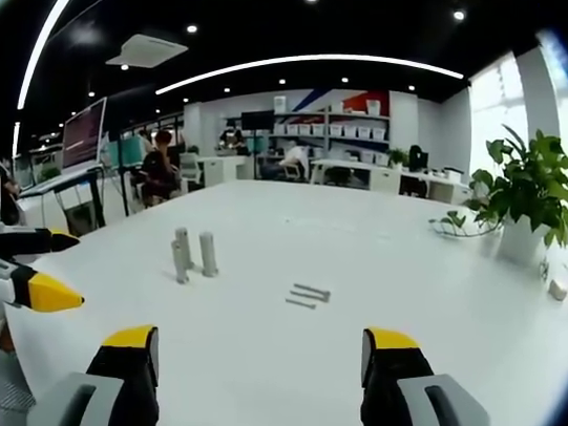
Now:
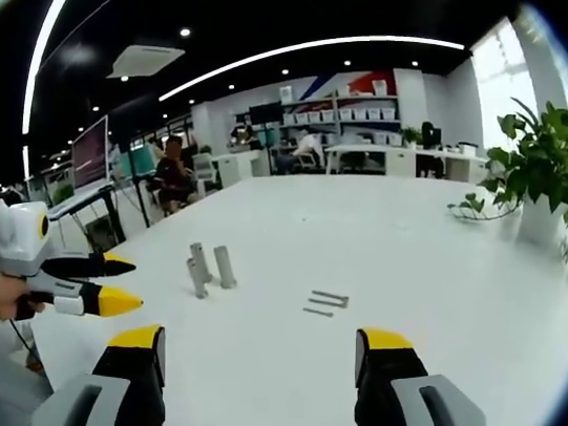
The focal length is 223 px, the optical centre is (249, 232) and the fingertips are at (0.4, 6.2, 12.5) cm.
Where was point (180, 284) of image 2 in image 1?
[161, 269]
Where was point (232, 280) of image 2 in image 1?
[214, 269]
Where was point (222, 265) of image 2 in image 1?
[205, 253]
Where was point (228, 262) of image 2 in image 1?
[212, 251]
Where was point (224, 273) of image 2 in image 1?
[207, 261]
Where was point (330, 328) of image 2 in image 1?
[312, 321]
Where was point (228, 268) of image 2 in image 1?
[211, 256]
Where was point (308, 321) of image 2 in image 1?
[290, 312]
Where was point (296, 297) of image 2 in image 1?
[278, 289]
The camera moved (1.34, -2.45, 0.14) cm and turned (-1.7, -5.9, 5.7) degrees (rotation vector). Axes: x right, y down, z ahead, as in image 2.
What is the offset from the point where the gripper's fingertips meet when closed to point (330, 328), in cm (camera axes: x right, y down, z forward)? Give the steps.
Match in image 1: (312, 321)
Lens distortion: too large to triangulate
Depth by eye ~ 22.4 cm
Right of the camera ~ 9.1 cm
Down from the camera ~ 10.9 cm
From the fingertips = (right, down, depth) - fingertips = (9.1, 10.9, 22.4) - (0.4, 6.2, 12.5) = (8.7, 4.7, 9.9) cm
If I closed now, would that point be between the fingertips? no
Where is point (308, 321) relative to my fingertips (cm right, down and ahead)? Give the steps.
Match in image 1: (290, 312)
Lens distortion: too large to triangulate
Depth by eye ~ 24.3 cm
Right of the camera ~ 7.0 cm
Down from the camera ~ 10.5 cm
From the fingertips = (right, down, depth) - fingertips = (7.0, 10.5, 24.3) - (0.4, 6.2, 12.5) = (6.6, 4.3, 11.8) cm
If I closed now, would that point be between the fingertips? no
